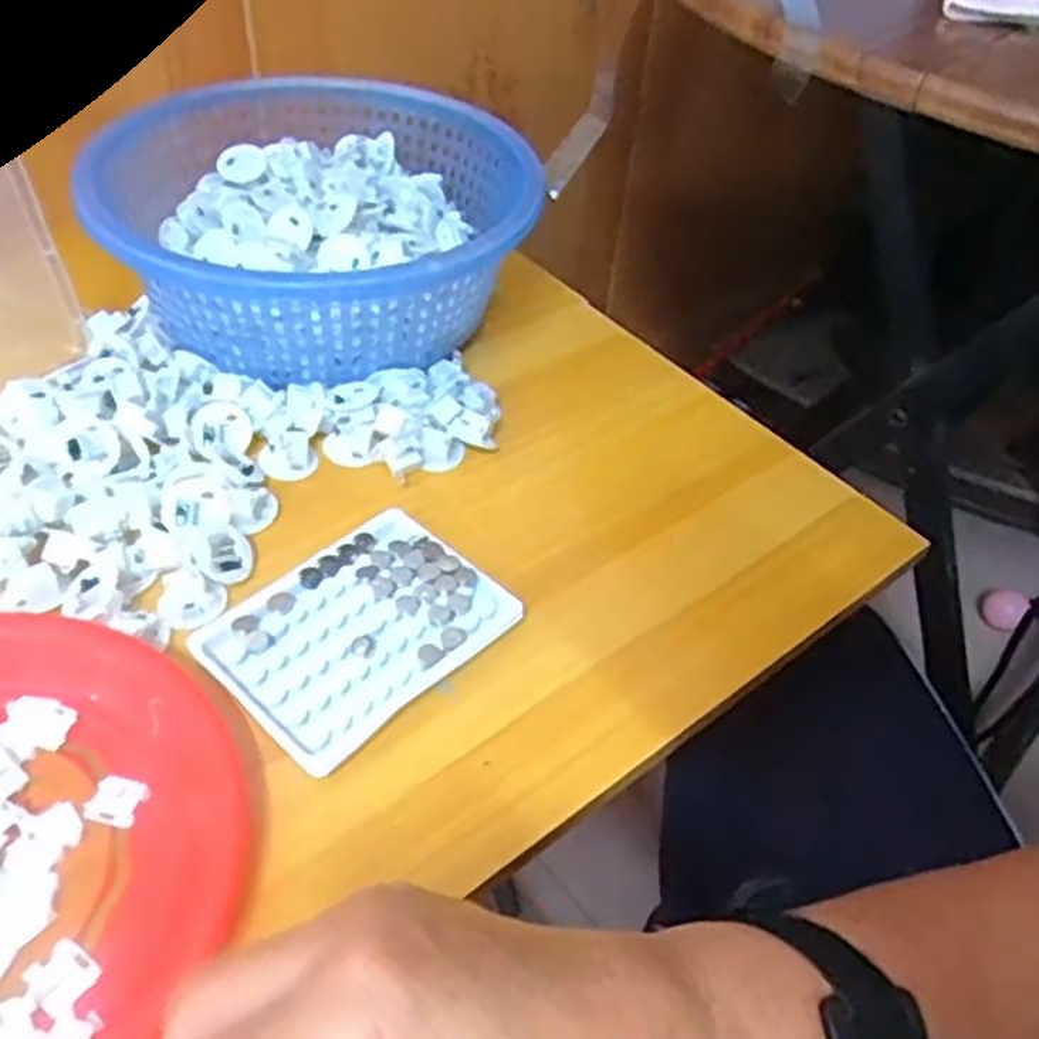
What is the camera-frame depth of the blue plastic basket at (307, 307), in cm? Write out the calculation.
Edges: (72, 201), (545, 201)
Actual size parallel to the image plane: about 30.4 cm
Apparent size = 545 - 72 = 473 px
Focal length: about 930 px
Distance from the camera = focal length * actual size / apparent size = 930 * 30.4 / 473 = 59.8 cm
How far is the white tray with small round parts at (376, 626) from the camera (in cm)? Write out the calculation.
Edges: (251, 716), (457, 552)
Actual size parallel to the image plane: about 12.6 cm
Apparent size = sqrt((457 - 251)^2 + (716 - 552)^2) = 263 px
Distance from the camera = focal length * actual size / apparent size = 930 * 12.6 / 263 = 44.6 cm
